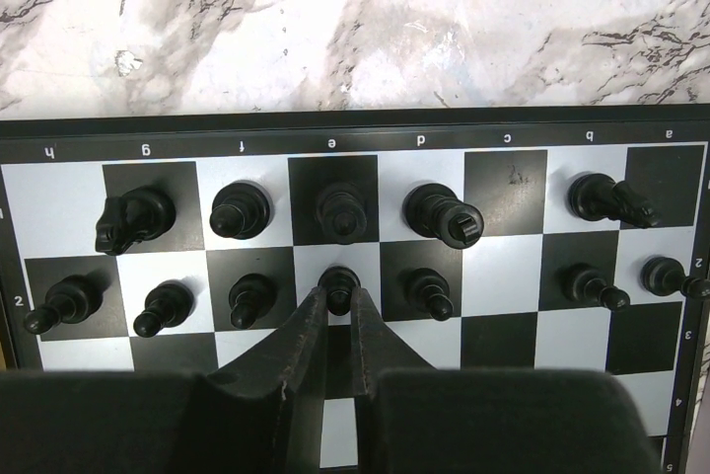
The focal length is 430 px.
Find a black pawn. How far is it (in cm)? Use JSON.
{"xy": [170, 300], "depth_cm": 15.1}
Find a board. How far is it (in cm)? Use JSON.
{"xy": [44, 167], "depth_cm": 14.3}
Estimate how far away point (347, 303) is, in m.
0.151
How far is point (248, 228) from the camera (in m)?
0.143
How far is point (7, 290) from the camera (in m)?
0.151
